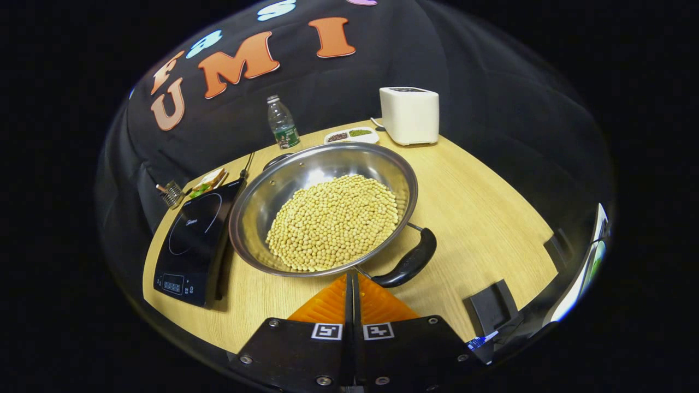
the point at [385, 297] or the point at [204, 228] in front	the point at [385, 297]
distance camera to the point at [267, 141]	666 mm
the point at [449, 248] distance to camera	180 mm
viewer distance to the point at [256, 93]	498 mm
